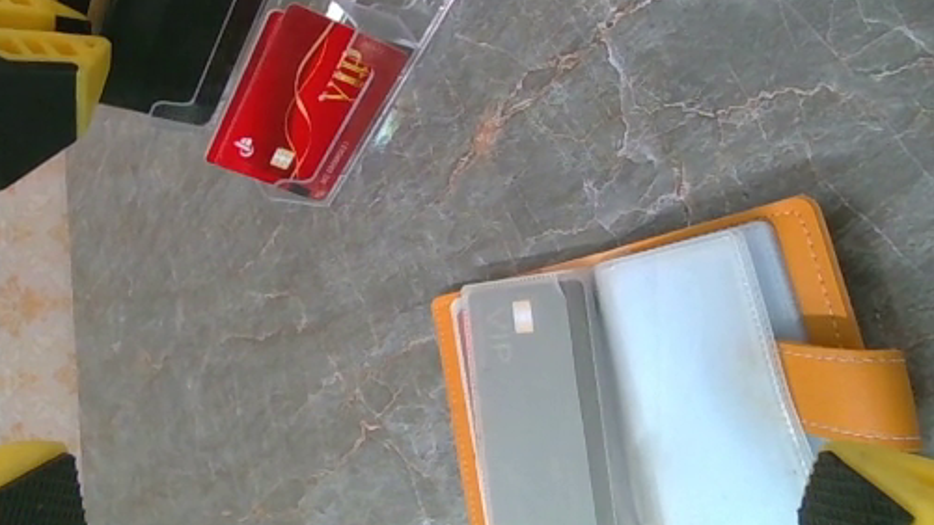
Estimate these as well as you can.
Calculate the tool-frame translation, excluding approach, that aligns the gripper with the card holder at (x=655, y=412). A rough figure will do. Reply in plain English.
It's 64 mm right and 77 mm down in the gripper's frame.
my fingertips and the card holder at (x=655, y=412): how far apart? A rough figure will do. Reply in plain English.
Looks like 139 mm.
